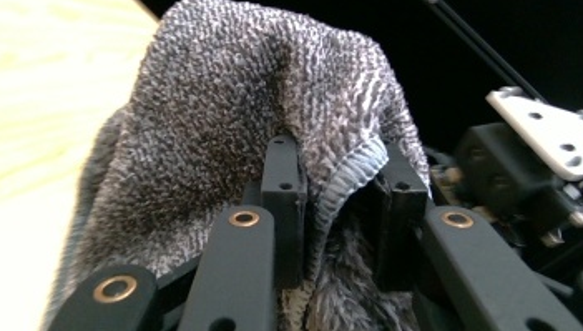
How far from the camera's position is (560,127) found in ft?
0.535

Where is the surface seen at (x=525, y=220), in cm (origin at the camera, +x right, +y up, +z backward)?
(11.5, -2.7, -17.7)

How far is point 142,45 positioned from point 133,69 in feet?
0.237

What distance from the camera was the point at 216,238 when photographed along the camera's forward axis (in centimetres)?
6.6

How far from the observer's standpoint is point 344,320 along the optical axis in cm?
8.7

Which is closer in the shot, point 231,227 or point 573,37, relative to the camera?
point 231,227

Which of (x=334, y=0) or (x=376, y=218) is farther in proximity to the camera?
(x=334, y=0)

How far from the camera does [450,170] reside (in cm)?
20.2

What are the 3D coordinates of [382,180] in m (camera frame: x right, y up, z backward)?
(0.021, -0.003, -0.083)

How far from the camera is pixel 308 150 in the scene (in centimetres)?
8.9

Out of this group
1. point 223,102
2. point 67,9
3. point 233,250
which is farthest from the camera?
point 67,9

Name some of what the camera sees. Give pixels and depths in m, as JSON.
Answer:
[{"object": "cloth", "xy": [273, 115], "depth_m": 0.106}]

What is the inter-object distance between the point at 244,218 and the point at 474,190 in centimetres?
15.6

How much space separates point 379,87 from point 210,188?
63mm

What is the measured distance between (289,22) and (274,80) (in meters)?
0.017

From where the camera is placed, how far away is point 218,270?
59 mm

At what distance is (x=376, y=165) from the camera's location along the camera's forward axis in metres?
0.083

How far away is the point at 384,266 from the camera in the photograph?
83 mm
